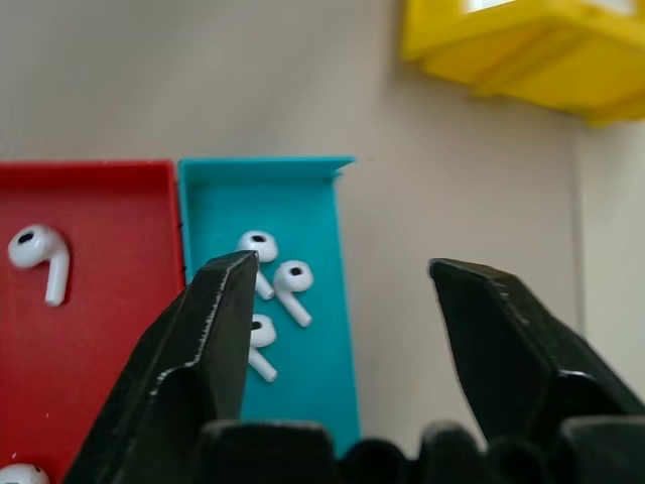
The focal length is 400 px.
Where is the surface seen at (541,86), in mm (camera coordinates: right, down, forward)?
(123, -84, 219)

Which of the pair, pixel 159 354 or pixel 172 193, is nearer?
pixel 159 354

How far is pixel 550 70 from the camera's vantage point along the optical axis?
0.658 feet

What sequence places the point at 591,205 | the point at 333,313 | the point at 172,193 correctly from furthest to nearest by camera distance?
the point at 591,205 > the point at 333,313 > the point at 172,193

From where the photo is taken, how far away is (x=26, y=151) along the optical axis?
0.161m

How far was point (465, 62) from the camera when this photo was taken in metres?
0.206

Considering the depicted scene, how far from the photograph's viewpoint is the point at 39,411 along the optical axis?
153 millimetres

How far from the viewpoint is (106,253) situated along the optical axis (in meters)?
0.164

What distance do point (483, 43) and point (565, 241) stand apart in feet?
0.520

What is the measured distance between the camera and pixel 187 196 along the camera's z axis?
6.63 inches

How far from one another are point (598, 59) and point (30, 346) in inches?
10.91

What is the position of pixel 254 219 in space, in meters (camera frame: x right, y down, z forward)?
(-0.028, -0.009, 0.183)

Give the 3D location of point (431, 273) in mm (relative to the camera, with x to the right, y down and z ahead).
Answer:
(30, 9, 105)

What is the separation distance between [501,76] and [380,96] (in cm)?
6.3

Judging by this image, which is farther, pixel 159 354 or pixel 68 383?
pixel 68 383

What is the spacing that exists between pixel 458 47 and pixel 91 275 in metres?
0.196

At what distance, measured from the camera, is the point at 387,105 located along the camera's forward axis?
0.228m

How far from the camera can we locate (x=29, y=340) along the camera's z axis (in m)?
0.154

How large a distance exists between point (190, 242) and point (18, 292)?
6.7 centimetres

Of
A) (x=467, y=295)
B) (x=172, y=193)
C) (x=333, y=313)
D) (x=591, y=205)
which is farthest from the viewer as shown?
(x=591, y=205)

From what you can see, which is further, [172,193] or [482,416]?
[172,193]

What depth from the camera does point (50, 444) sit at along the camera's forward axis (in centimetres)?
15.2
